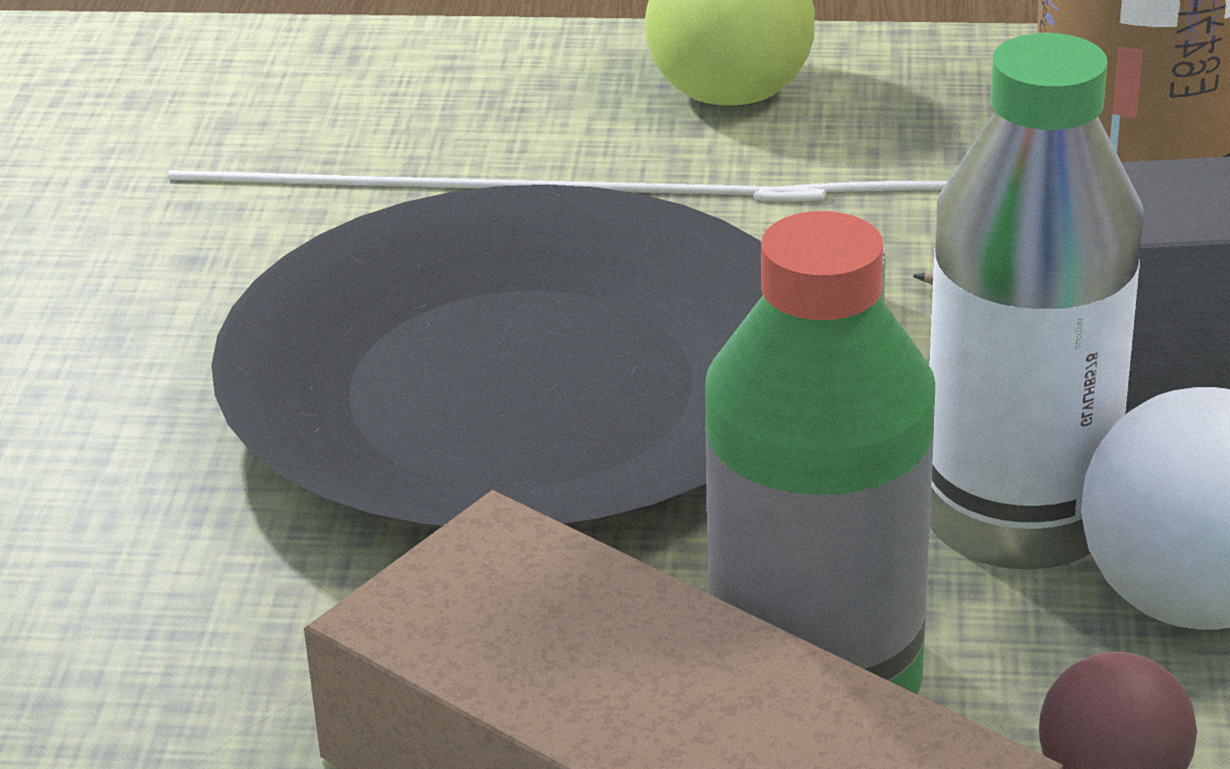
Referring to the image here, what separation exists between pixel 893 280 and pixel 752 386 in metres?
0.243

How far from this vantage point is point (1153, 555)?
71.1 centimetres

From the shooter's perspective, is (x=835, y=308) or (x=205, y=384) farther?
(x=205, y=384)

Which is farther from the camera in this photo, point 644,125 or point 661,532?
point 644,125

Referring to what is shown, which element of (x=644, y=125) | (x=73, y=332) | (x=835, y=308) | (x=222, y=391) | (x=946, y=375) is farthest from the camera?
(x=644, y=125)

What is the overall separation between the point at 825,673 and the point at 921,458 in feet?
0.196

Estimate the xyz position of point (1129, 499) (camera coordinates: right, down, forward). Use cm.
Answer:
(13.8, 3.1, 71.4)

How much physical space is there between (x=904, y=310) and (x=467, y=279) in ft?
0.480

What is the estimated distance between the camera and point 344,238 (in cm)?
89.4

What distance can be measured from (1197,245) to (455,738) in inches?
10.52

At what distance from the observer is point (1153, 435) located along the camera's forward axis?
716 mm

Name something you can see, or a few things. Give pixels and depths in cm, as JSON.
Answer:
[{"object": "bottle", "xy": [824, 453], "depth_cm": 65.8}]

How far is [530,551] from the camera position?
27.90 inches

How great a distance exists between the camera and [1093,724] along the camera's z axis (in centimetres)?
66.6

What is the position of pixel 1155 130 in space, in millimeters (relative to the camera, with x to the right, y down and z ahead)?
(189, -89, 930)

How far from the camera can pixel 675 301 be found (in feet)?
2.876

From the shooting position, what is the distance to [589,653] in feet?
2.211

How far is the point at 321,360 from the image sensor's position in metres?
0.854
